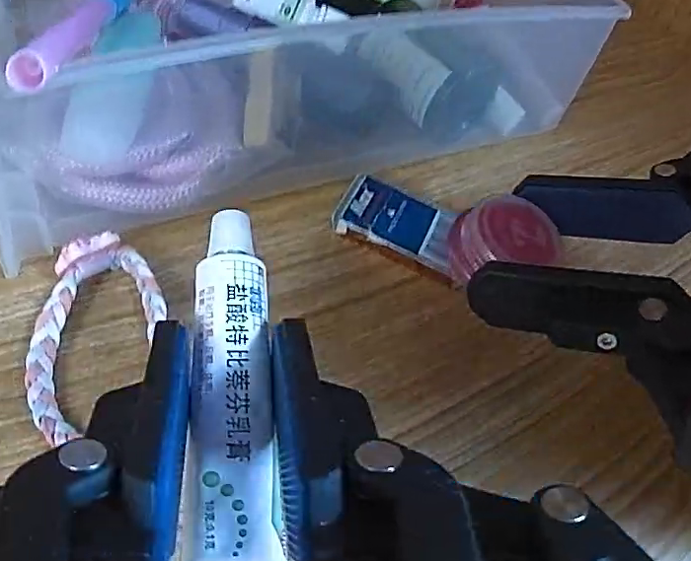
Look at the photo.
[INFO] pixel x=260, y=557 observed depth: 0.10 m
[INFO] lens-to-pixel x=199, y=527 distance: 0.10 m
[INFO] greater camera distance (pixel x=408, y=125, pixel x=184, y=489): Pixel x=408, y=125
[INFO] depth of pixel x=341, y=516: 0.08 m
[INFO] which nearer pixel x=560, y=106 vs pixel x=272, y=478: Pixel x=272, y=478
